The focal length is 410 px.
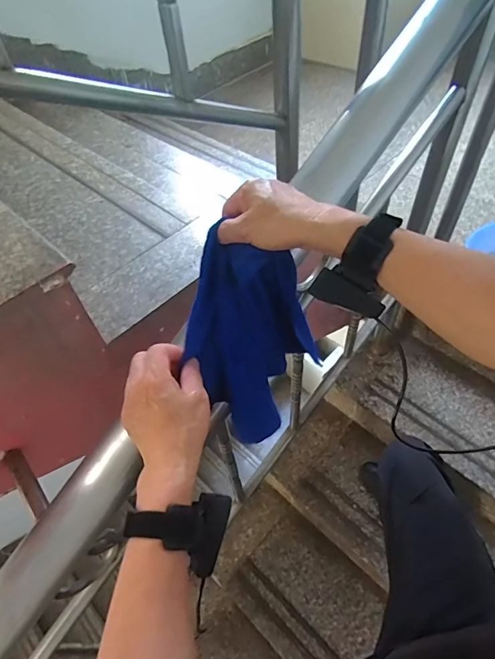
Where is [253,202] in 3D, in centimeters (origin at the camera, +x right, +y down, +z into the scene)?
(0.6, -12.7, 41.4)

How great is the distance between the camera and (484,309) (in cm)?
32.4

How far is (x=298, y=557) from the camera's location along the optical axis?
1.17 meters

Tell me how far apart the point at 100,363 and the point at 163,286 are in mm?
161

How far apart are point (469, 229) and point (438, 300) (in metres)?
1.18

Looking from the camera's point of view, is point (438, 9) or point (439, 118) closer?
point (438, 9)

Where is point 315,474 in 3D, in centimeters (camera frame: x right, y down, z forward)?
(19.4, 41.3, 117.8)

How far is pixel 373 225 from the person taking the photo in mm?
363

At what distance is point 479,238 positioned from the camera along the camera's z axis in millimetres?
1294

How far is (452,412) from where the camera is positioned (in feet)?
3.66

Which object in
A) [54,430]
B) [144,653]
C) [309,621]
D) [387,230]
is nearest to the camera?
[144,653]

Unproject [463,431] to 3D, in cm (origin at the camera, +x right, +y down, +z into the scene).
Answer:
(56.5, 26.6, 107.8)

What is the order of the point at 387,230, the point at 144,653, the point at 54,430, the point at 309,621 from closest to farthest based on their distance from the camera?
the point at 144,653, the point at 387,230, the point at 54,430, the point at 309,621

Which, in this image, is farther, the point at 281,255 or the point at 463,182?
the point at 463,182

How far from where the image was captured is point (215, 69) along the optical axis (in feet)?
6.83

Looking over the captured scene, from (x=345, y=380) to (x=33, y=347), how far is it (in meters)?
0.87

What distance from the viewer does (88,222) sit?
2.670 ft

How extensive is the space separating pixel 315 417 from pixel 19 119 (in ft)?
3.90

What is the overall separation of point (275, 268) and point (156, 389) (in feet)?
0.59

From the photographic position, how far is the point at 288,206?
39.8cm

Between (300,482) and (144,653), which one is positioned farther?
(300,482)

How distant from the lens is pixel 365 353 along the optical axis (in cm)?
123.9

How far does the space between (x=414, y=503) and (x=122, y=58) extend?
2.04m
